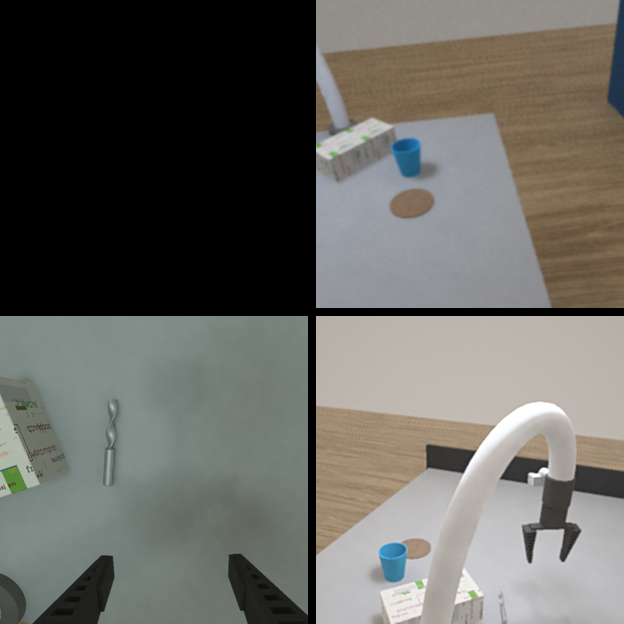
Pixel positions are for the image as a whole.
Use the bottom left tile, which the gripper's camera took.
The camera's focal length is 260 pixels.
The distance between the lens and pixel <36, 531> is 33 centimetres.
The distance between the lens and pixel <23, 428> is 24 centimetres.
The distance from the camera to pixel <136, 494> is 31 centimetres.
From the lens, pixel <232, 383> is about 27 centimetres away.
The vector from pixel <232, 383> to pixel <36, 531> has a length of 29 centimetres.
Judging by eye, pixel <0, 371> is 29 centimetres from the camera.
Judging by eye, pixel <53, 344> is 28 centimetres from the camera.
The picture puts pixel <90, 517> at a depth of 32 centimetres.
